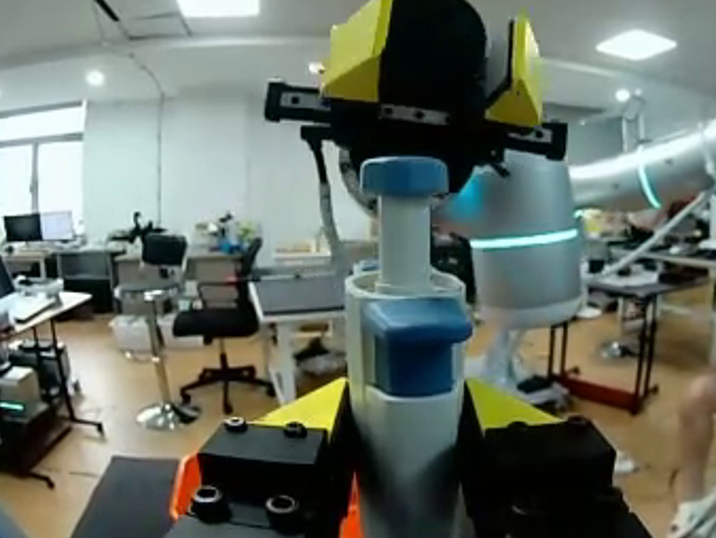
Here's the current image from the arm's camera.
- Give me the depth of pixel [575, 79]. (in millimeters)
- 4487mm
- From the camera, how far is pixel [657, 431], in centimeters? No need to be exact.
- 182cm
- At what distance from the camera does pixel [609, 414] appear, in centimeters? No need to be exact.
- 210cm
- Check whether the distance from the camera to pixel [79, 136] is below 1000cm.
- Yep
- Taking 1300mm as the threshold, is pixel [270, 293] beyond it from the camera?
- Yep
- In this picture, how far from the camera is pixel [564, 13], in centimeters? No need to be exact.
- 291cm
